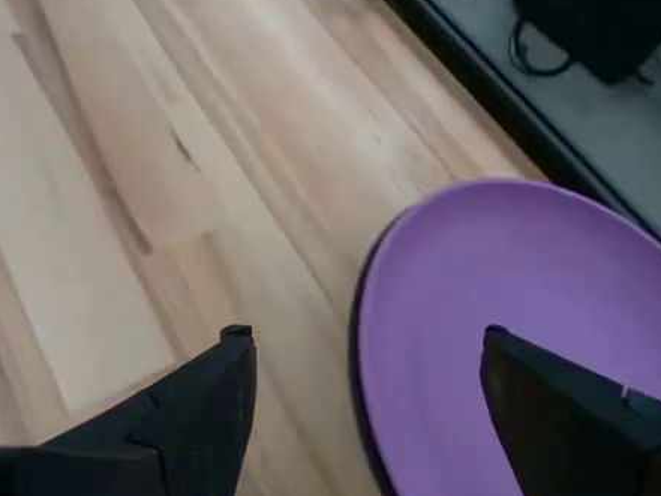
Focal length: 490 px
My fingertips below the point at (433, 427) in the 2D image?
No.
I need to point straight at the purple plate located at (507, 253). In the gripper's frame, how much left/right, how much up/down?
The gripper should go 9.1 cm to the right and 3.7 cm down.
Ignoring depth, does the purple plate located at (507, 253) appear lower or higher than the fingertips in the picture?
The purple plate located at (507, 253) is higher in the picture.
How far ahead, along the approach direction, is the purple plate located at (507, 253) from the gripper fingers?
16.5 cm along the approach axis.
